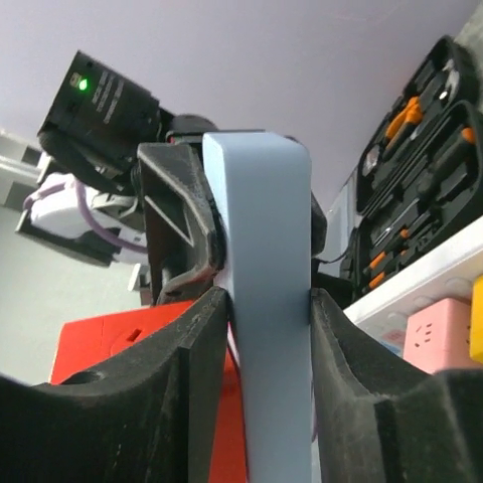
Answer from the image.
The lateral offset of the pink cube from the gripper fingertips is 4.6in right.
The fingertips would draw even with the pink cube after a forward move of 2.5in.
